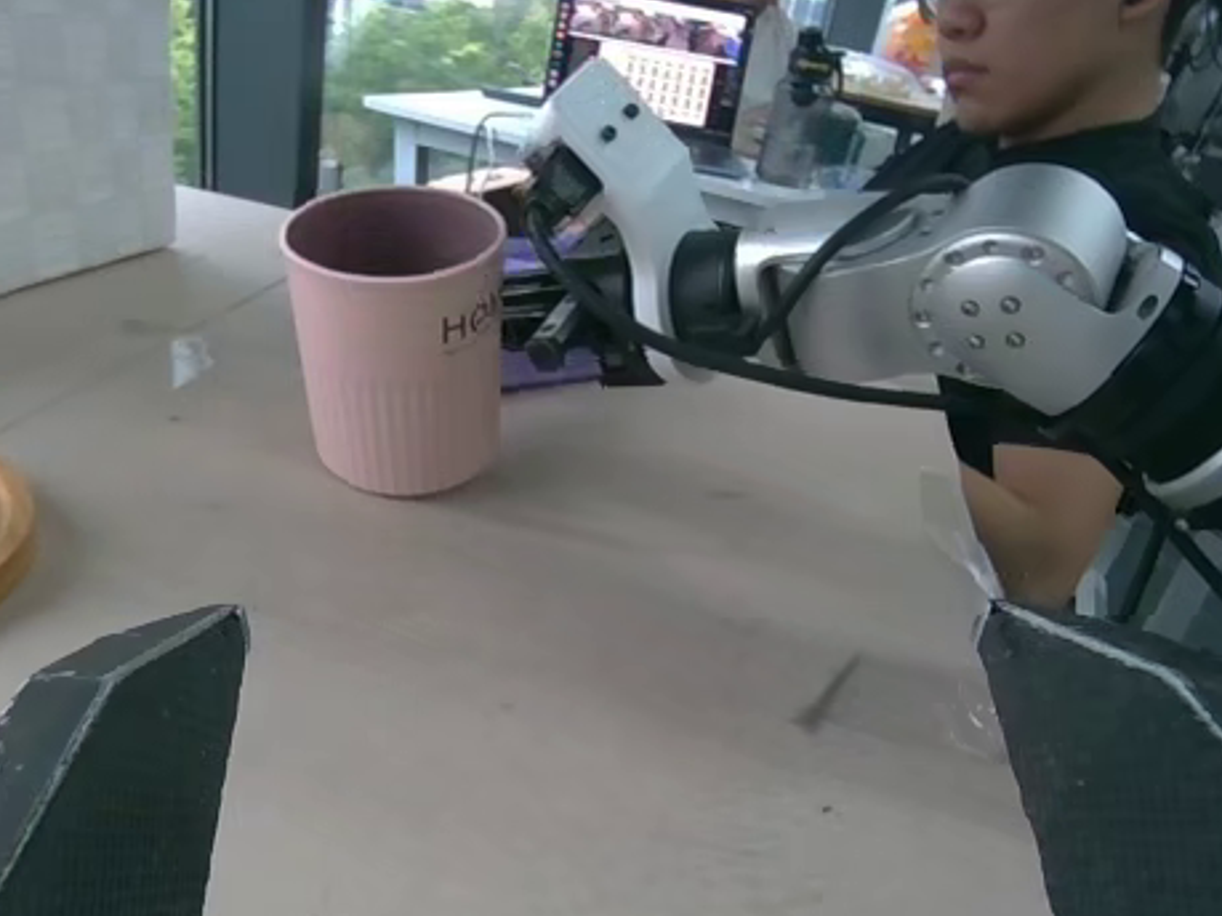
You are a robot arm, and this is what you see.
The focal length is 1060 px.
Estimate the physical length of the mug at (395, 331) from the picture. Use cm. approximately 12.0 centimeters
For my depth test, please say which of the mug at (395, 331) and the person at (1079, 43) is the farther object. the person
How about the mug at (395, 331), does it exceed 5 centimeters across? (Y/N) Y
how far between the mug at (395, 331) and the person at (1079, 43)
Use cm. approximately 66.2 centimeters
